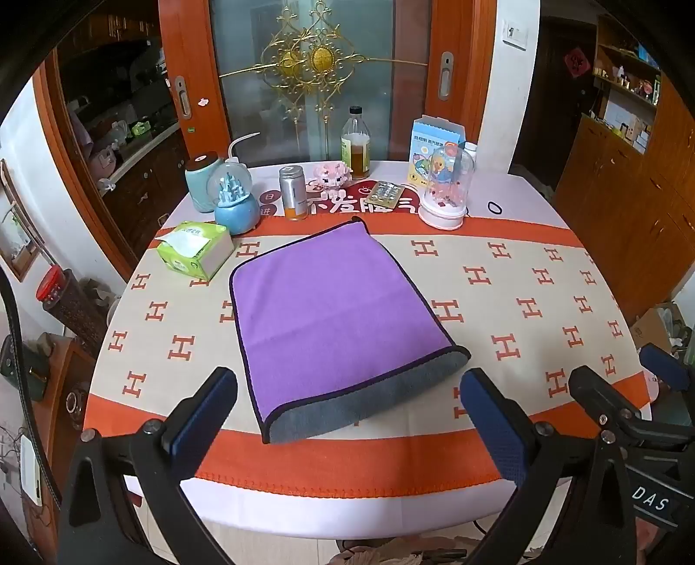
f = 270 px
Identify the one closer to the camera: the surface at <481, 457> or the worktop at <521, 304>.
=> The closer one is the surface at <481, 457>.
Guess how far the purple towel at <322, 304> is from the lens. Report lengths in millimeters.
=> Close to 413 mm.
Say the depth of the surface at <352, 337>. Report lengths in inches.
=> Roughly 14.9 in from the viewpoint.
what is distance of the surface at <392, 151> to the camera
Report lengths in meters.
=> About 0.790 m from the camera.
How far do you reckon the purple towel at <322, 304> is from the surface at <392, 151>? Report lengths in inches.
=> Roughly 25.5 in.
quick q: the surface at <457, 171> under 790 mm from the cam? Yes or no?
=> Yes.
